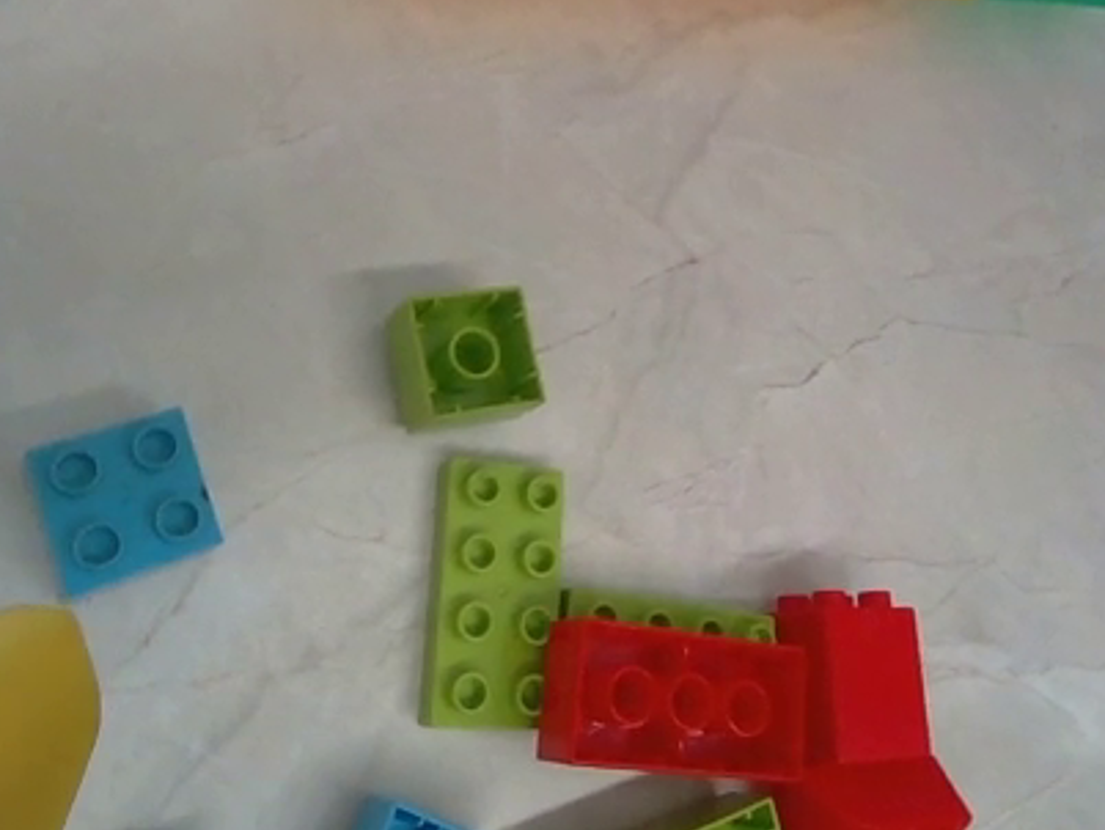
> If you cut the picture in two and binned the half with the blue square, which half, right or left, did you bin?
left
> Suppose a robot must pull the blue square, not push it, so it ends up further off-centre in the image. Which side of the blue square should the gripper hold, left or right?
left
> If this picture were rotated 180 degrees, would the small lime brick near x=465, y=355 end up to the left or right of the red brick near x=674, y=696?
right
